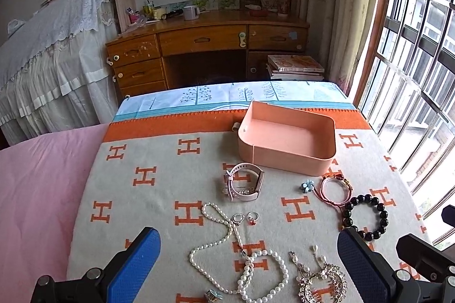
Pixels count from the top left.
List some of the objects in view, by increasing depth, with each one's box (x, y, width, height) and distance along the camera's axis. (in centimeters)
black bead bracelet: [342, 194, 47, 48], 29.7 cm
silver ring: [231, 213, 14, 13], 31.4 cm
pink wristwatch: [226, 163, 38, 38], 32.0 cm
blue flower jewelry: [300, 179, 15, 15], 33.7 cm
pink plastic box: [238, 101, 98, 75], 42.0 cm
white mug: [183, 5, 18, 15], 92.8 cm

